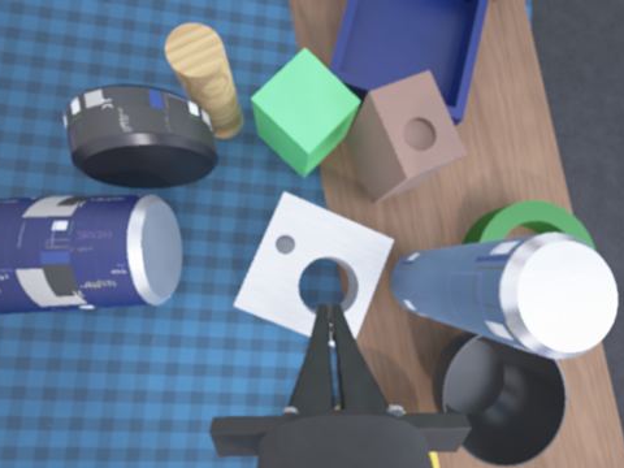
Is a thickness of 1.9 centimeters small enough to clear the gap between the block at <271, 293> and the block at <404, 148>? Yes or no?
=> Yes.
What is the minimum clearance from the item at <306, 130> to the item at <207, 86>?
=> 1.6 centimeters.
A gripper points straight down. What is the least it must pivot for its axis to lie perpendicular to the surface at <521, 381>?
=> 56 degrees.
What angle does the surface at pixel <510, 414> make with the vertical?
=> 34 degrees.
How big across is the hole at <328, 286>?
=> 4.5 centimeters.
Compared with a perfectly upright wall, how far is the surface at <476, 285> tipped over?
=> 0 degrees.
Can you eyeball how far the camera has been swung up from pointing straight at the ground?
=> 9 degrees.
